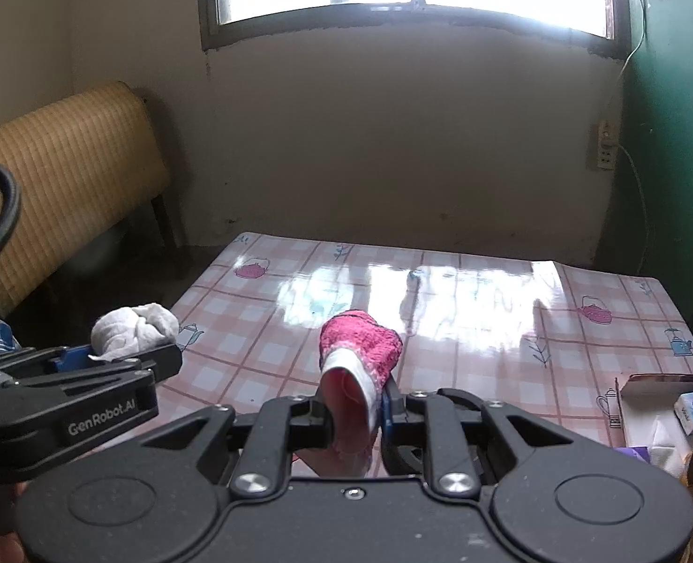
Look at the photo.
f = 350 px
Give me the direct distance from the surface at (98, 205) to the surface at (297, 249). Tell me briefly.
About 0.662 m, straight-line.
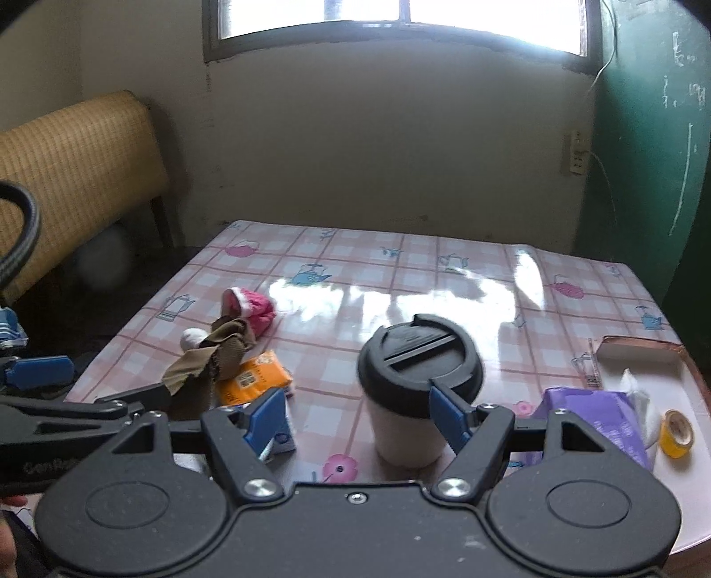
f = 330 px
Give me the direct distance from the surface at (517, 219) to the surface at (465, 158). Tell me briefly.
About 0.305 m, straight-line.
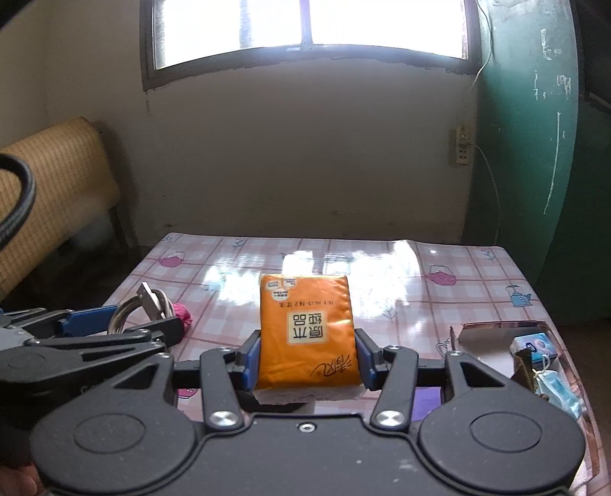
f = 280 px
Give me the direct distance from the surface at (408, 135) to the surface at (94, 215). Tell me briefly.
About 1.277 m, straight-line.
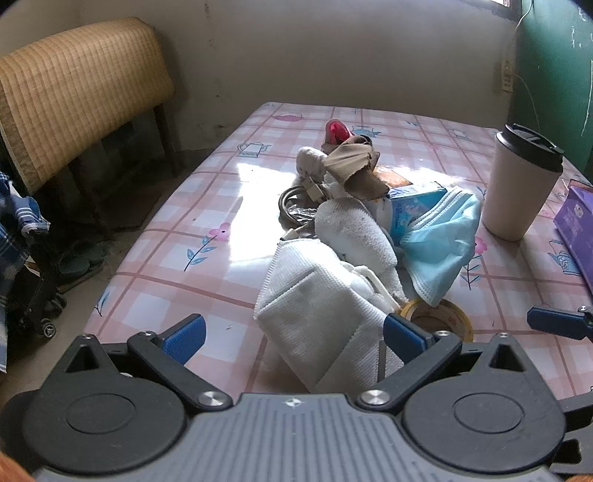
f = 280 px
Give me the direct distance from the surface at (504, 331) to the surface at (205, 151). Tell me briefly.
About 1.363 m, straight-line.
